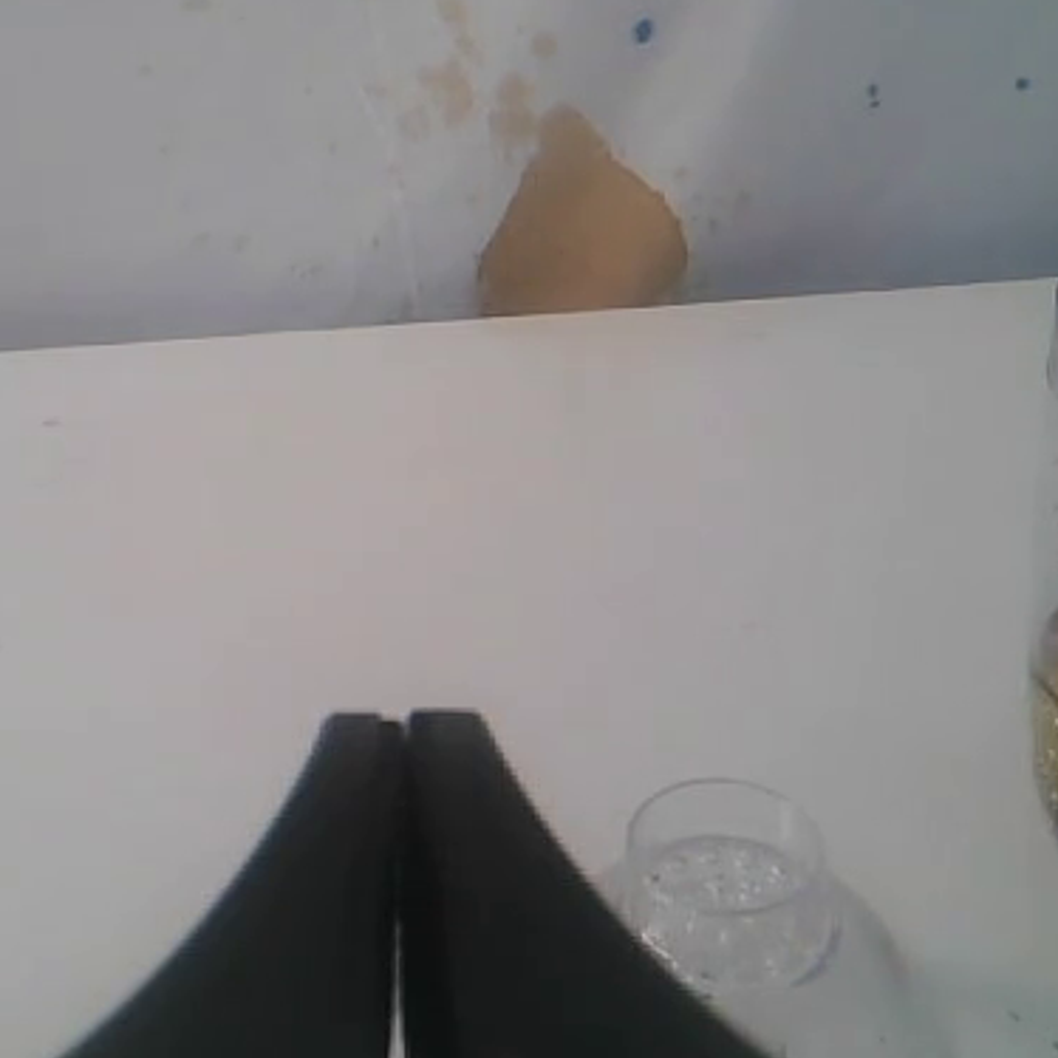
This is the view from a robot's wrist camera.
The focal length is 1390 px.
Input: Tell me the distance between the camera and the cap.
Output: 11 in
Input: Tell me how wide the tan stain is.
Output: 3 in
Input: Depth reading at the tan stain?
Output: 27 in
